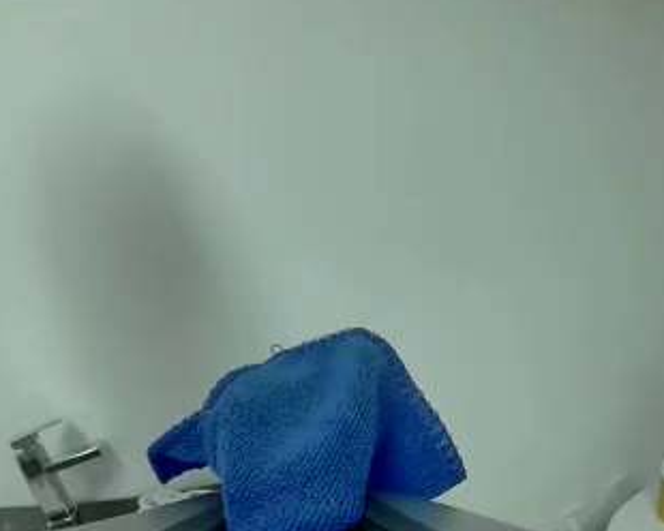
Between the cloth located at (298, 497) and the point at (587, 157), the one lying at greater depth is the point at (587, 157).
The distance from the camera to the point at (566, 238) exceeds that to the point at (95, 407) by 25.2 centimeters.
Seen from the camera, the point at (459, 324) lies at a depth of 58.8 centimeters.
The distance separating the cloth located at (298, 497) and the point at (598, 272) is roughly 92.4 centimeters.
